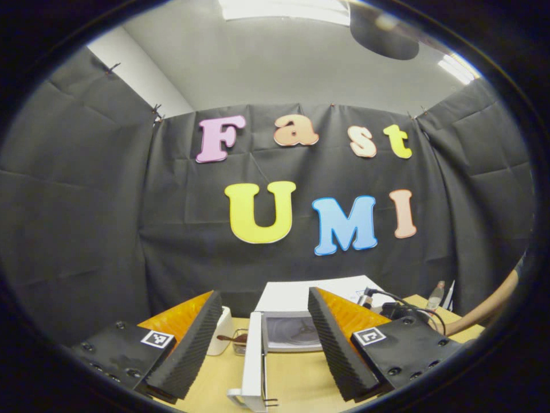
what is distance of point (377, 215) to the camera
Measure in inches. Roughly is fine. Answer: ~35 inches
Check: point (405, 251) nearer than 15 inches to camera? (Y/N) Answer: N
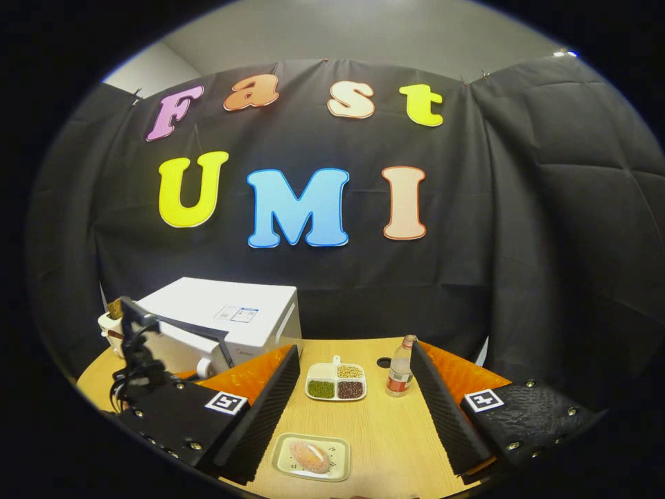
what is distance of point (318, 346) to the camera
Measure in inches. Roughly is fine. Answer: ~25 inches
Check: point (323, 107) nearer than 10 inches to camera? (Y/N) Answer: N
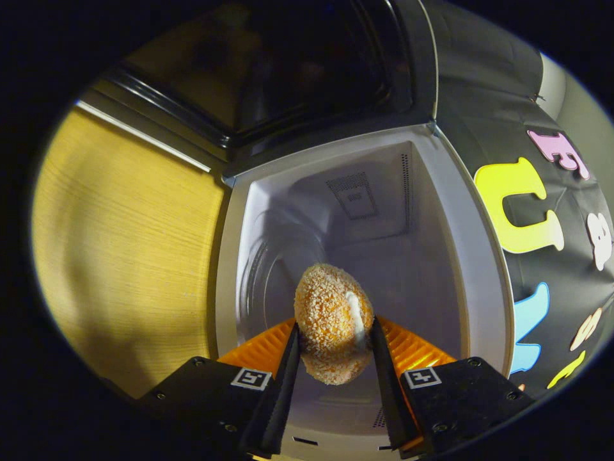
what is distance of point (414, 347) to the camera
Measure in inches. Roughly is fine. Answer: ~3 inches
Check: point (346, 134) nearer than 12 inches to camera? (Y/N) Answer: Y
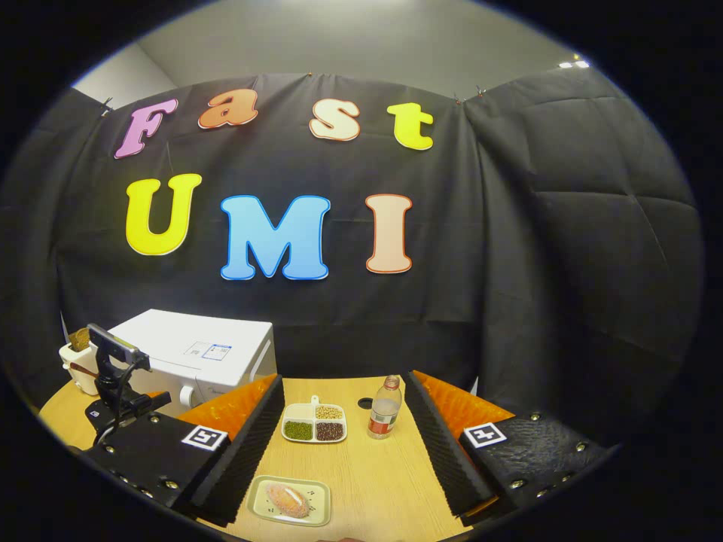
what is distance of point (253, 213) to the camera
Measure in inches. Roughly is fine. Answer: ~25 inches
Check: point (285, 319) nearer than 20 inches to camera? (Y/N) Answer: N
